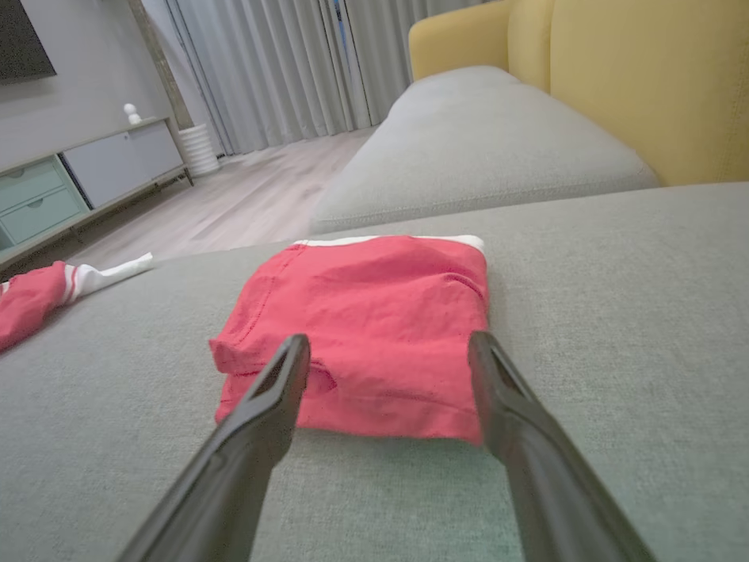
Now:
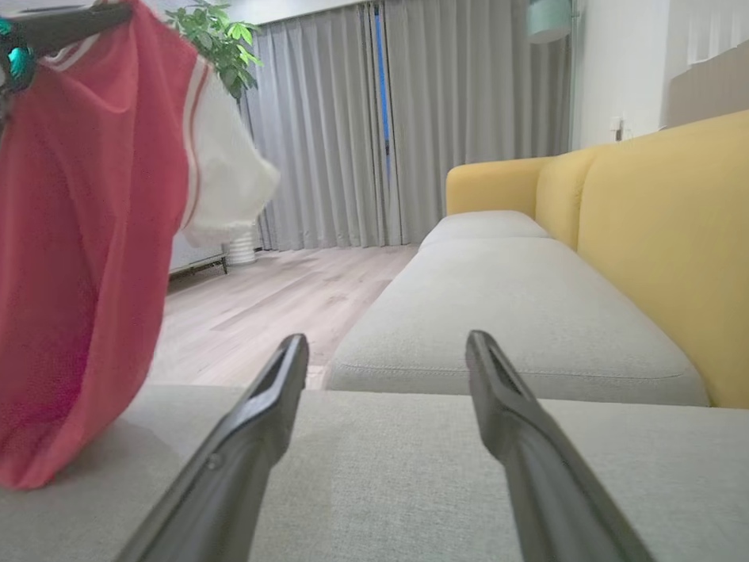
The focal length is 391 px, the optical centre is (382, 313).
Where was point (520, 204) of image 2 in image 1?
[491, 57]
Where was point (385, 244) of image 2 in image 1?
[354, 128]
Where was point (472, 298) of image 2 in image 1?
[439, 142]
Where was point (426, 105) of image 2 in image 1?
out of view
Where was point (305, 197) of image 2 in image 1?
[258, 87]
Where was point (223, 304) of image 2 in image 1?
[198, 214]
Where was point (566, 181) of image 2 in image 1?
[535, 18]
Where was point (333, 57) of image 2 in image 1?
out of view
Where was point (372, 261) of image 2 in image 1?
[343, 147]
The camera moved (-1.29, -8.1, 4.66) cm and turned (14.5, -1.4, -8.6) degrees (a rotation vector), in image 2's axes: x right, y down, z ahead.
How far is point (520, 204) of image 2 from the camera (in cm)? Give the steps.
Match in image 1: (491, 57)
Lens distortion: small
With the camera's turn undone = (491, 57) rotated by (-14.5, 1.4, 8.6) degrees = (515, 196)
Parallax in y = 196 - 204 = -8 px, too small to triangulate
Depth by eye ~ 257.0 cm
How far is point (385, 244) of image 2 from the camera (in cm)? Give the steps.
Match in image 1: (354, 128)
Lens distortion: small
With the camera's turn undone = (354, 128) rotated by (-14.5, 1.4, 8.6) degrees = (384, 237)
Parallax in y = 237 - 244 = -7 px, too small to triangulate
Depth by eye ~ 384.4 cm
